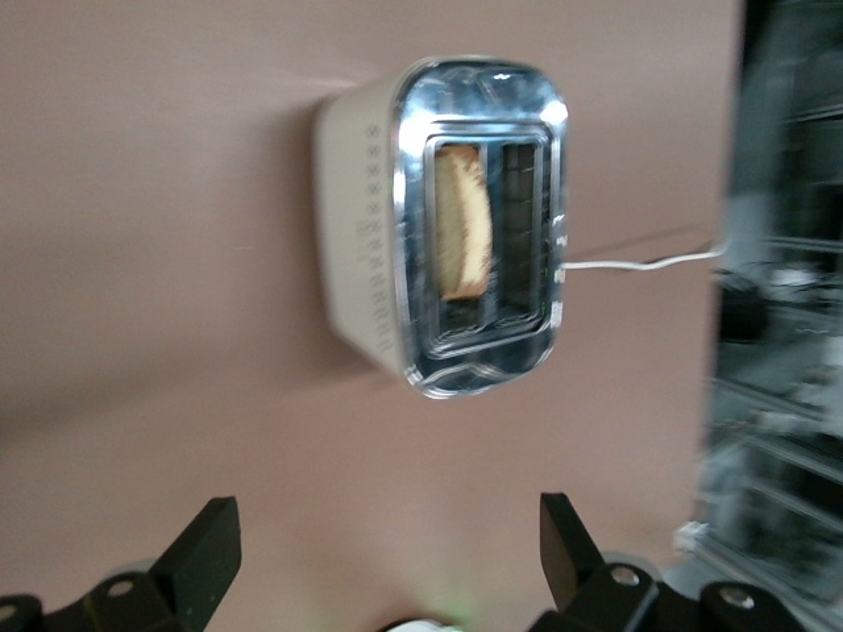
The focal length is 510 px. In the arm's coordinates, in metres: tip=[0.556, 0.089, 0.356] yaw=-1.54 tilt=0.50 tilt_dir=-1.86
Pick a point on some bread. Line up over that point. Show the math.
Bread: pixel (460, 240)
Going straight down, the gripper lands at: (228, 293)
Offset right in the picture ~ 0.139 m
Offset up in the picture ~ 0.058 m
Picture right, in the arm's axes = (cos(yaw), sin(yaw)) = (cos(-1.54), sin(-1.54)) = (0.031, -1.000)
Picture up, in the arm's axes = (-sin(yaw), cos(yaw)) = (1.000, 0.031)
Move = offset right * picture right + offset up * picture up = 0.139 * (0.031, -1.000) + 0.058 * (1.000, 0.031) = (0.062, -0.137) m
Goal = tip + move = (0.556, 0.089) + (0.062, -0.137) = (0.618, -0.048) m
Distance to move = sqrt(0.062**2 + (-0.137)**2) = 0.150 m
Lined up before the move (within 0.02 m)? 0.150 >= 0.02, so no
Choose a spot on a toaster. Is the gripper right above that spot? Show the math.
Toaster: pixel (357, 262)
Going straight down, the gripper lands at: (228, 293)
Offset right in the picture ~ 0.092 m
Offset up in the picture ~ 0.034 m
Picture right, in the arm's axes = (cos(yaw), sin(yaw)) = (cos(-1.54), sin(-1.54)) = (0.031, -1.000)
Picture up, in the arm's axes = (-sin(yaw), cos(yaw)) = (1.000, 0.031)
Move = offset right * picture right + offset up * picture up = 0.092 * (0.031, -1.000) + 0.034 * (1.000, 0.031) = (0.037, -0.091) m
Goal = tip + move = (0.556, 0.089) + (0.037, -0.091) = (0.593, -0.002) m
Distance to move = sqrt(0.037**2 + (-0.091)**2) = 0.098 m
Lined up (within 0.02 m)? 0.098 >= 0.02, so no
